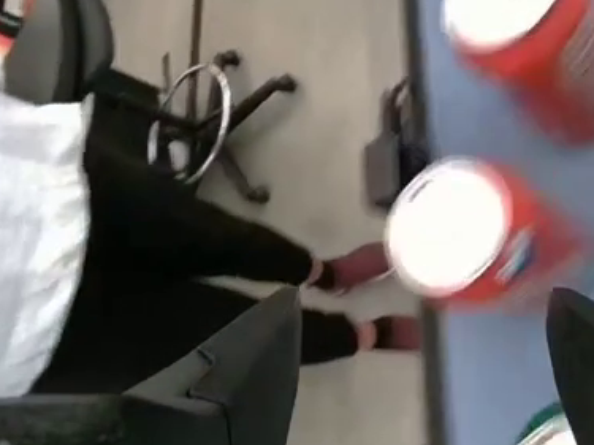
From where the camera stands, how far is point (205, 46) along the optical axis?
2.244m

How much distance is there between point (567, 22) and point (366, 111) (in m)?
1.349

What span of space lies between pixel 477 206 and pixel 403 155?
0.465ft

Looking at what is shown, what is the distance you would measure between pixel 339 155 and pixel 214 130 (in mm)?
535

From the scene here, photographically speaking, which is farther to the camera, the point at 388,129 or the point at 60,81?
the point at 60,81

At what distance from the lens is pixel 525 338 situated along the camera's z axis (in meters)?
0.278

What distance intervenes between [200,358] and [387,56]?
153.8 cm

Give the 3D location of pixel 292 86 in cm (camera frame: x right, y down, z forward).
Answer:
(-1.0, -46.1, 176.0)

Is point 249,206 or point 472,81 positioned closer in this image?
point 472,81

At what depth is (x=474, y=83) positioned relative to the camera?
0.340m

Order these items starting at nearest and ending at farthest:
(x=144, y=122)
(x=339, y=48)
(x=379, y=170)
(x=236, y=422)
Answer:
1. (x=236, y=422)
2. (x=379, y=170)
3. (x=339, y=48)
4. (x=144, y=122)

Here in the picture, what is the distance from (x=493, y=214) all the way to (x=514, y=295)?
1.76 inches

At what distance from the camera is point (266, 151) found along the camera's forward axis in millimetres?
1810

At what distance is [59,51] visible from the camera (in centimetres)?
133.5

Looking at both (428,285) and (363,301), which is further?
(363,301)

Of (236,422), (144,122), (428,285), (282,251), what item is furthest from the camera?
(144,122)

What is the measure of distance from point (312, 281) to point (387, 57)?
701mm

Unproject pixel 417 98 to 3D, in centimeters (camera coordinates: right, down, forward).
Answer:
(8.9, -9.2, 37.1)

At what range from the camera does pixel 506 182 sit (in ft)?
0.598

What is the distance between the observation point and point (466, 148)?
0.333 meters

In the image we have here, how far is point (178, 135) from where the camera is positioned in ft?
6.548

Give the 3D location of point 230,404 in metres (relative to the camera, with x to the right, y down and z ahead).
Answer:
(-0.008, 0.023, 0.067)

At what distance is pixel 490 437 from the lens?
0.279 meters
